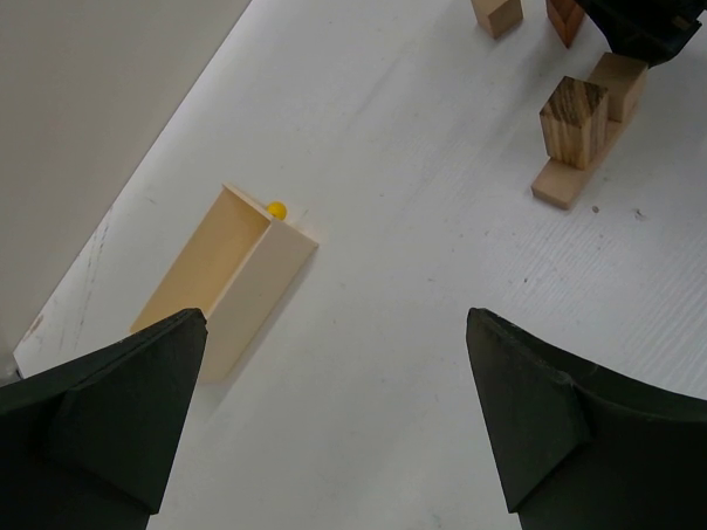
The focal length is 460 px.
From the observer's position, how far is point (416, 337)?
372 mm

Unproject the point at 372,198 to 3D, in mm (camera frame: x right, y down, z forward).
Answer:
(18, -62, 425)

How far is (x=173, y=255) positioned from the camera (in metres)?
0.524

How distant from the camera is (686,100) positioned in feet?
1.075

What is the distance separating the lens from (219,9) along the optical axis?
1.807ft

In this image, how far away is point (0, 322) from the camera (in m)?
0.585

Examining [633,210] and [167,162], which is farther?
[167,162]

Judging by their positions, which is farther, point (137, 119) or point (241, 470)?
point (137, 119)

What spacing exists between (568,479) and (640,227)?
0.976 ft

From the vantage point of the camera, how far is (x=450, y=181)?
1.293ft

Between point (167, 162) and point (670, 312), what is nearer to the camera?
point (670, 312)

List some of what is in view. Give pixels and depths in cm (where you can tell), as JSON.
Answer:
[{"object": "loose cube", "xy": [498, 7], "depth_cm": 38.1}, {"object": "small yellow ball", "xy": [278, 210]}, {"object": "upright pale block", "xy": [575, 121], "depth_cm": 28.5}, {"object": "flat plank", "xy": [560, 184], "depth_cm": 33.8}]

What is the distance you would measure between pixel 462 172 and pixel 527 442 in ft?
1.051

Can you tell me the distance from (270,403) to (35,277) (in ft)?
1.282

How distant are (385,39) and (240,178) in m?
0.212

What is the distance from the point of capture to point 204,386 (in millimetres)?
456

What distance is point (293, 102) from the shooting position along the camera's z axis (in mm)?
502

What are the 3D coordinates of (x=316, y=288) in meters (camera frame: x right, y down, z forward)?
(-0.034, 0.022, 0.427)
